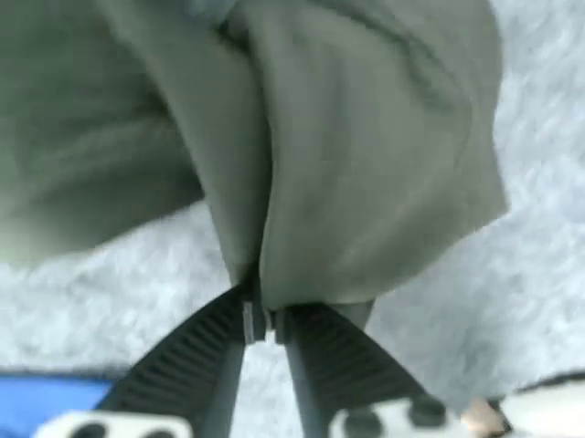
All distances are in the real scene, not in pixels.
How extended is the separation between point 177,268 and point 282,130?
0.07 m

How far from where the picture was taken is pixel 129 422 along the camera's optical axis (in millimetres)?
72

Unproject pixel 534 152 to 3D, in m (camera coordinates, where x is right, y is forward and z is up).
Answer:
(0.090, 0.153, 0.025)

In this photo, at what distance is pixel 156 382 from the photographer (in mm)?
87

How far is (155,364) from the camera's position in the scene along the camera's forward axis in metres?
0.09

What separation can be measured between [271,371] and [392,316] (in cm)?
6.3

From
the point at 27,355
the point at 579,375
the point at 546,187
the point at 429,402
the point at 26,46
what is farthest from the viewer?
the point at 579,375

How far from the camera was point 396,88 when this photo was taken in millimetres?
129

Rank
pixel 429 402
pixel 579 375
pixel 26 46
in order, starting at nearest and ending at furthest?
pixel 429 402 < pixel 26 46 < pixel 579 375

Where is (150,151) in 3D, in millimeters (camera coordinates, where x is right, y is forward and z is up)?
(-44, 131, 22)

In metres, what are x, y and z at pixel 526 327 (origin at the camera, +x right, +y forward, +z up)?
(0.111, 0.196, -0.051)

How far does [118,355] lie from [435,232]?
0.15 meters

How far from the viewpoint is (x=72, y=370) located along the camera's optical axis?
0.19 m

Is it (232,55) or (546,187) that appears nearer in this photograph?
(232,55)

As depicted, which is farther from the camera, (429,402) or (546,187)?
(546,187)

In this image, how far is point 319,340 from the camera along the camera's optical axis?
0.340 ft

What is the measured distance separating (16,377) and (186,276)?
0.309 ft

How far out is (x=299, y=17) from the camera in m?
0.12

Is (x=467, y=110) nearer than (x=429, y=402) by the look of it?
No

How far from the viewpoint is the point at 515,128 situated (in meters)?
0.15

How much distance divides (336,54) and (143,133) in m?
0.06

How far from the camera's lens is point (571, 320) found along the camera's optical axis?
0.642 ft

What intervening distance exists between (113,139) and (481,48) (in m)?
0.12
